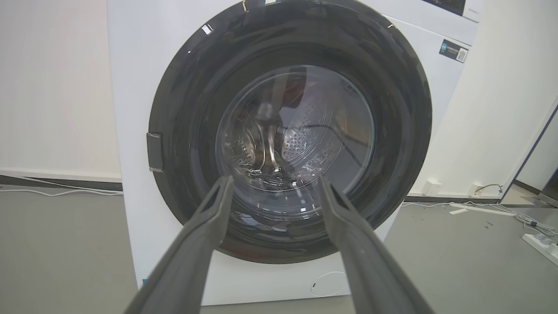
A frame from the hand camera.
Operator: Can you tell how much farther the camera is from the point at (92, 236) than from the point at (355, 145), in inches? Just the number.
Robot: 10
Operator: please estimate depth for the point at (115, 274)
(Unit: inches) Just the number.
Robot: 23
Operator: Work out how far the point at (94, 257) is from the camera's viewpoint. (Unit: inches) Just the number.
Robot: 24
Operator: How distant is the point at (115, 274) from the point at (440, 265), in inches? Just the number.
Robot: 43
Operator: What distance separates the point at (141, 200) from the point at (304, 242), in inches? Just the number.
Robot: 12
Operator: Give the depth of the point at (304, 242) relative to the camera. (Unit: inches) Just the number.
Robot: 17
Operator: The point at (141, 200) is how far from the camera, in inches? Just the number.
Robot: 15
